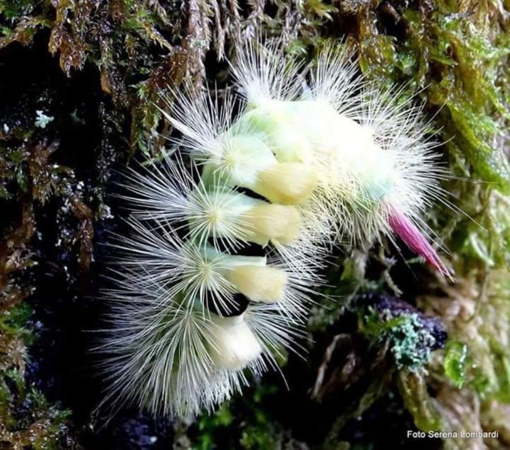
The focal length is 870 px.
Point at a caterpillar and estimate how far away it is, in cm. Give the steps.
Location: (265, 202)
Endpoints: (107, 401), (369, 85)
Size in the image = √((369 - 107)² + (401 - 85)²) = 410 px
Actual size ≈ 3.6 cm
Distance from the camera = focal length × actual size / size in the image = 870 × 3.6 / 410 = 7.6 cm
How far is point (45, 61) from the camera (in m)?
0.072
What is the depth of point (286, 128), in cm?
7.3
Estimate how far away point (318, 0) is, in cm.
7.8
